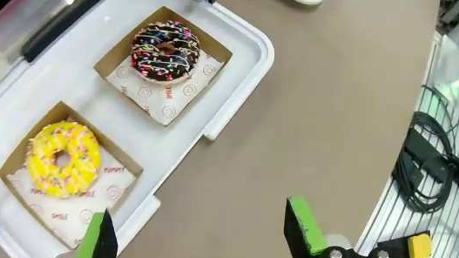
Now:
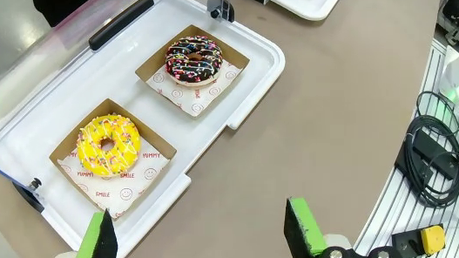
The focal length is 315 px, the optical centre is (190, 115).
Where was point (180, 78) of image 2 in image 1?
[148, 76]
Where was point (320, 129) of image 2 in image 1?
[311, 137]
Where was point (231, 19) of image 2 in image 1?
[211, 0]
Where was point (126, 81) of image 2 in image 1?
[83, 76]
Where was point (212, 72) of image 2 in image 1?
[187, 69]
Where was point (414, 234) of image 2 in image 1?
[400, 242]
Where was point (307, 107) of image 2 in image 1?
[298, 110]
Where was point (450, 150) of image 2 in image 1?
[442, 151]
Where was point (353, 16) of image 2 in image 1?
[351, 1]
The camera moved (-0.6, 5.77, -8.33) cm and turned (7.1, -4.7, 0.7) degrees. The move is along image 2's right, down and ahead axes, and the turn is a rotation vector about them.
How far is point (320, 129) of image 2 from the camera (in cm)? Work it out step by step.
Match in image 1: (311, 137)
Lens distortion: too large to triangulate
Estimated depth ≈ 48.5 cm
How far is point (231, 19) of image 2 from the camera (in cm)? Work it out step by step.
Match in image 1: (211, 0)
Lens distortion: small
Without the rotation = (211, 0) rotated by (-7.1, 4.7, -0.7) degrees = (235, 41)
Shift in y = 41 − 19 = 22 px
Pixels from centre = 41 − 115 = -74 px
Depth = (focal length × move down − pixels from centre × move ahead) / shift = (315 × 5.77 − (-74) × (-8.33)) / 22 = (1817.55 − 616.42) / 22 = 1201.13 / 22 = 54.6 cm
